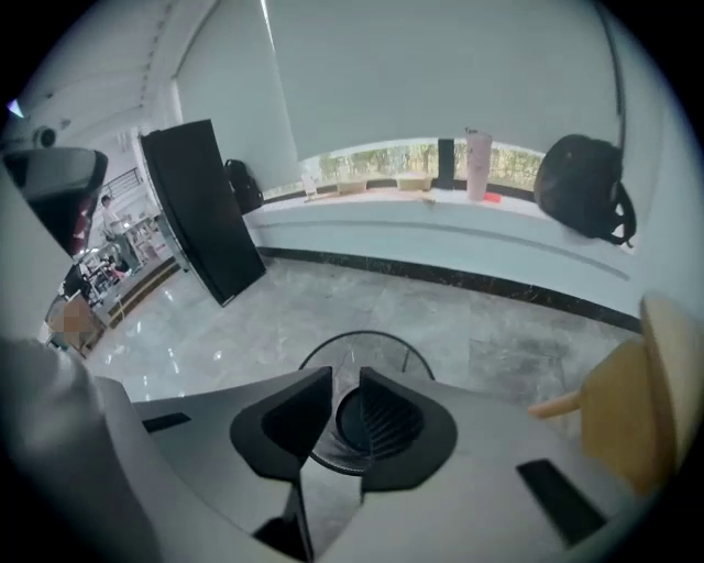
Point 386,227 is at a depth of 70 cm.
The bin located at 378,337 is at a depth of 60 cm.
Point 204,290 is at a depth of 104 cm.
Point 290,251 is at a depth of 115 cm.
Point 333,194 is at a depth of 92 cm.
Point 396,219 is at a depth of 65 cm.
